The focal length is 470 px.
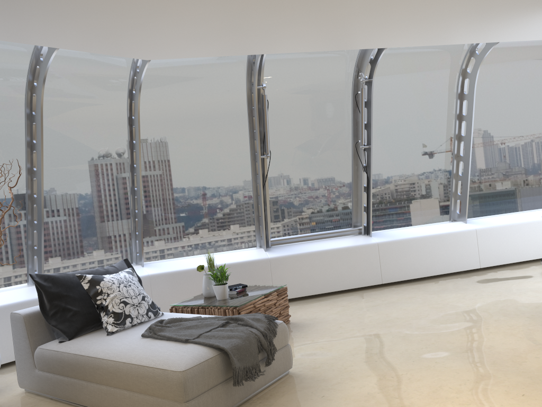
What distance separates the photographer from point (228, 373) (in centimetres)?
311

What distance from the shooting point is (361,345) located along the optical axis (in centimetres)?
419

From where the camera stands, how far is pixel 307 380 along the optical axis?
3.53 meters

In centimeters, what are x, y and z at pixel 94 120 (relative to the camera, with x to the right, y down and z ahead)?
(-208, -97, 552)

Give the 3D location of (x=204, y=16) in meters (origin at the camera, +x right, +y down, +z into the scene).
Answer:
(-0.54, -1.50, 3.77)

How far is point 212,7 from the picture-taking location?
11.9ft

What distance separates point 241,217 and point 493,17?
3.79 metres

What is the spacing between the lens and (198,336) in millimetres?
3329

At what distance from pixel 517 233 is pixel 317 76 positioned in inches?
149

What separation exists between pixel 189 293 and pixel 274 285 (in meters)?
1.31

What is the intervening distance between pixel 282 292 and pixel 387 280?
6.71 ft

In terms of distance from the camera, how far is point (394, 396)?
3.09m

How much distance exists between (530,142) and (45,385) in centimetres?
720

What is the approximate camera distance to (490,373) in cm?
327

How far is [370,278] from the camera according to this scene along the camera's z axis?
21.2 ft

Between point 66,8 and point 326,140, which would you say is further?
point 326,140

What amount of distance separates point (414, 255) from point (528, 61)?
328cm

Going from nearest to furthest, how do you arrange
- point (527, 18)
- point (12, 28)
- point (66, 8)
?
point (66, 8)
point (12, 28)
point (527, 18)

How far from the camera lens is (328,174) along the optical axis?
6.64 metres

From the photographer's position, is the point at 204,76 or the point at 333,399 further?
the point at 204,76

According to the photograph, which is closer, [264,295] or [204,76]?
[264,295]

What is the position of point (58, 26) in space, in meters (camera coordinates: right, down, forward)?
(-1.65, -1.37, 3.64)

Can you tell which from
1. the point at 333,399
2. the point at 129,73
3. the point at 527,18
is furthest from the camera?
the point at 129,73
